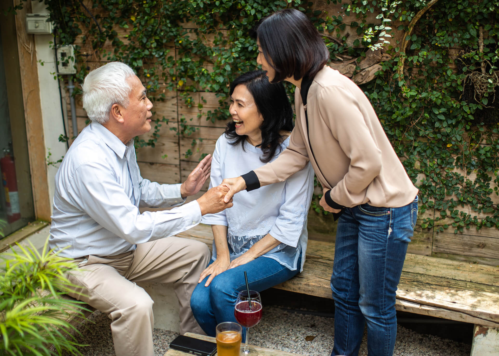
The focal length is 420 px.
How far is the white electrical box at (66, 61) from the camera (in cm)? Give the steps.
Edge pixels: (64, 45), (67, 74)
Actual span ≈ 23.5 cm
Span in the image = √((67 − 64)² + (74 − 45)²) = 29 px
Distance from the camera = focal length × actual span ÷ span in the image = 420 × 23.5 ÷ 29 = 340.3 cm
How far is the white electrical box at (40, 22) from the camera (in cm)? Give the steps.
Edge pixels: (26, 24), (51, 24)
Actual span ≈ 20.4 cm
Span in the image = 51 − 26 = 25 px
Distance from the camera = focal length × actual span ÷ span in the image = 420 × 20.4 ÷ 25 = 342.7 cm
